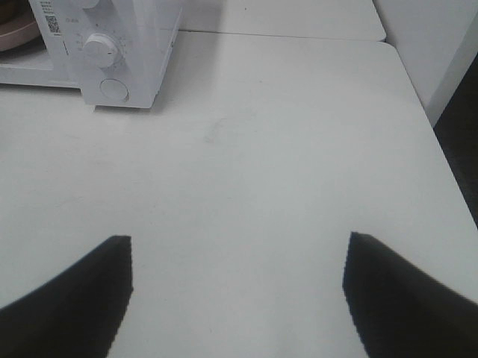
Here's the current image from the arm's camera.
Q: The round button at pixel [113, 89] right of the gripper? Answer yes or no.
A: no
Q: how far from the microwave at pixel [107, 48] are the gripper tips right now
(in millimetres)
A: about 388 millimetres
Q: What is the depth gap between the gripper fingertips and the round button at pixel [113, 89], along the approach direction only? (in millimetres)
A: about 403 millimetres
